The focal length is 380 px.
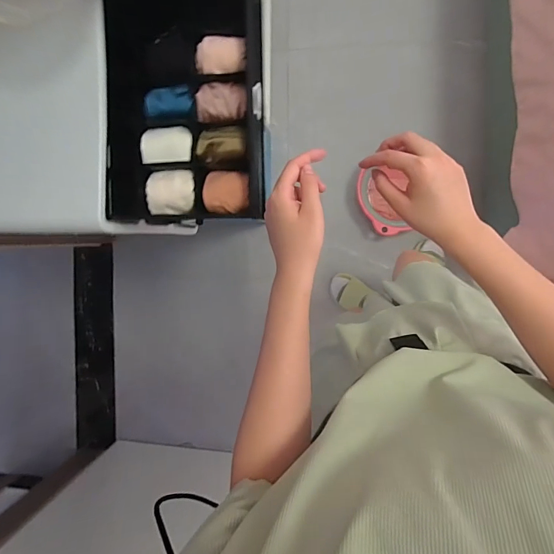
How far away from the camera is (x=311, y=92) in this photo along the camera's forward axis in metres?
1.30

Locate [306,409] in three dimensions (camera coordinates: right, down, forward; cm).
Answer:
(2.9, 12.9, 37.9)

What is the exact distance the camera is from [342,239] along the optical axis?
1.39 meters

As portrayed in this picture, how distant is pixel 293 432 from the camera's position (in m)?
0.36

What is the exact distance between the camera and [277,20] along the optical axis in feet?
4.10

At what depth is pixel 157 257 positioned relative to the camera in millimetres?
1553

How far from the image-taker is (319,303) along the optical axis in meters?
1.37

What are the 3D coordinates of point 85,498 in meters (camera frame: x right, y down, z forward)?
(-0.597, 0.691, 1.267)

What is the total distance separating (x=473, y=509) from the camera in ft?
0.69

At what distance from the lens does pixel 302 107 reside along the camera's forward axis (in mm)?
1312

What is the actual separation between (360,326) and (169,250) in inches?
47.04

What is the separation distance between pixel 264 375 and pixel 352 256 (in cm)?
105.6

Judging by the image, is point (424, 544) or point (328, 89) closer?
point (424, 544)

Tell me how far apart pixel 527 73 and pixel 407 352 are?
840 millimetres

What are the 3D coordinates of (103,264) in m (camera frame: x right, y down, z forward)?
(-0.672, -0.052, 1.511)

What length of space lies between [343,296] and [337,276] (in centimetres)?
7.3

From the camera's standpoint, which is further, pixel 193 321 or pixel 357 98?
pixel 193 321

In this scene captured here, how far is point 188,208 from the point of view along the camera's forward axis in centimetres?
51.5

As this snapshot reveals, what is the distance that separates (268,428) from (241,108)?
37.7 cm

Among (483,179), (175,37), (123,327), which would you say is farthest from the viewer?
(123,327)

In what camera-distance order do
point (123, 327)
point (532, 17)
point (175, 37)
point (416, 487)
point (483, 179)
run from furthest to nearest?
point (123, 327) → point (483, 179) → point (532, 17) → point (175, 37) → point (416, 487)

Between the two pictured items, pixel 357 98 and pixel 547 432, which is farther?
pixel 357 98

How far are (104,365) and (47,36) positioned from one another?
1.32 metres
